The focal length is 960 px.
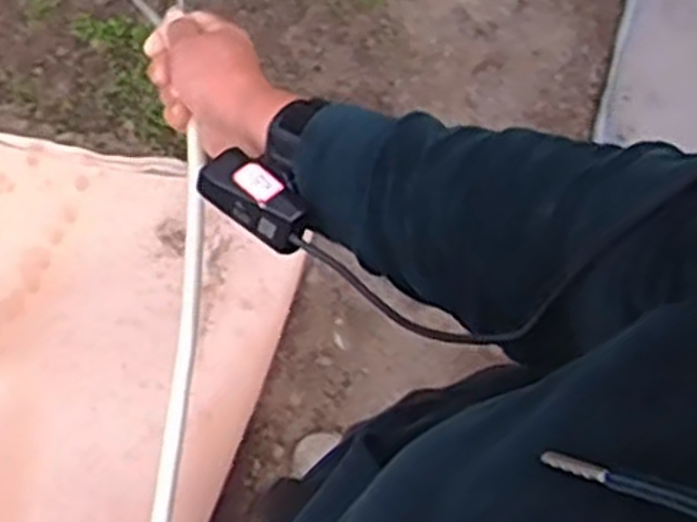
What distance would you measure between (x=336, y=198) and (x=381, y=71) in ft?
3.780

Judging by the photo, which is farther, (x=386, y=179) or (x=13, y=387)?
(x=13, y=387)

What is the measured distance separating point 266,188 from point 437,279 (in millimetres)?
116

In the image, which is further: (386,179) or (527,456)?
(386,179)

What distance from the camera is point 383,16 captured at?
167.4cm

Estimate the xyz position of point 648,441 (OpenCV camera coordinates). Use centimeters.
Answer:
(7.8, 4.7, 25.8)

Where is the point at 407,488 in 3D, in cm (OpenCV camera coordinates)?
(2.0, 7.8, 33.1)

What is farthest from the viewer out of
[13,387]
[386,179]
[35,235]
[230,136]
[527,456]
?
[35,235]

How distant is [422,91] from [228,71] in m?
1.080

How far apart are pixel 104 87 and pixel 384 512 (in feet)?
4.494

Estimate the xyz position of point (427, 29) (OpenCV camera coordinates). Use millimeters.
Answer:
(134, -397, 1676)

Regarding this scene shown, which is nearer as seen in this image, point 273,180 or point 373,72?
point 273,180

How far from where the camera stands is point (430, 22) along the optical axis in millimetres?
1672

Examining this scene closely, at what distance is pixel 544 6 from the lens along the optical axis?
1.702m

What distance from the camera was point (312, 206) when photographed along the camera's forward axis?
562 mm

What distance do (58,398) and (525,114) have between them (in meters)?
0.930

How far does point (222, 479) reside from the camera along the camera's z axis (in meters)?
1.394

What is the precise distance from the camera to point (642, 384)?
10.72 inches

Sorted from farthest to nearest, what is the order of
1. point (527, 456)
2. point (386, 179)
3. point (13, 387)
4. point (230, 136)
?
point (13, 387) → point (230, 136) → point (386, 179) → point (527, 456)

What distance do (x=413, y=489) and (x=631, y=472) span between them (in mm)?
91

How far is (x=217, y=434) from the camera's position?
136.0 cm

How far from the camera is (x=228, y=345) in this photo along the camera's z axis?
1.389m

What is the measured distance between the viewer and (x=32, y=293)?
1.453 metres
